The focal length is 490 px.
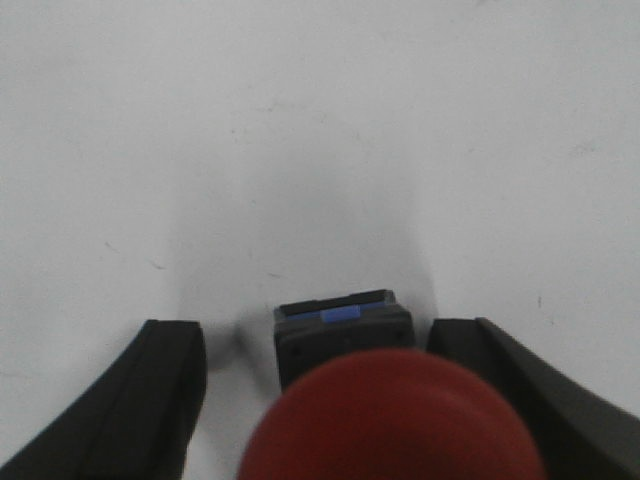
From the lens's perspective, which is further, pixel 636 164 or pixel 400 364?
pixel 636 164

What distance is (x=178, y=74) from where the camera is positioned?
0.445 ft

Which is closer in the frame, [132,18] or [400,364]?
[400,364]

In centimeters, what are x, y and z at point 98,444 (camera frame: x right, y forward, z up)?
(-3.4, 7.6, -3.4)

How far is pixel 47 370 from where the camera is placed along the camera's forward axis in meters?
0.132

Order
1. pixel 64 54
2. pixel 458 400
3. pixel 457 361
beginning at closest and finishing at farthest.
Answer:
1. pixel 458 400
2. pixel 457 361
3. pixel 64 54

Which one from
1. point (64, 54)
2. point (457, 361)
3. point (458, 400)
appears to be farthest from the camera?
point (64, 54)

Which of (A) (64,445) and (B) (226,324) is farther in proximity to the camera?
(B) (226,324)

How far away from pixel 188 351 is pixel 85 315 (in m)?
0.044

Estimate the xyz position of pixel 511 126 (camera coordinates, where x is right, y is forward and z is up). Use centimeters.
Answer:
(5.6, 14.5, 2.8)

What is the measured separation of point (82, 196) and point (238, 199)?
4.1cm

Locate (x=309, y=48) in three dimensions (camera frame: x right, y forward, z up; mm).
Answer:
(-3, 139, 49)

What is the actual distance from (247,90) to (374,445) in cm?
10.0

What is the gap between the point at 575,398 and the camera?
83 millimetres

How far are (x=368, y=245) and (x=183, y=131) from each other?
0.198 feet

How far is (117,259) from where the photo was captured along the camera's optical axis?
0.438 ft

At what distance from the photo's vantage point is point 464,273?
0.143 m

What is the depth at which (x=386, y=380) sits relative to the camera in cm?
7.6

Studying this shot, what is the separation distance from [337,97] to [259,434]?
0.094 m

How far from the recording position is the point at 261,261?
0.450ft

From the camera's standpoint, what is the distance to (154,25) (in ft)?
0.444

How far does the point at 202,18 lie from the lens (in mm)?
136
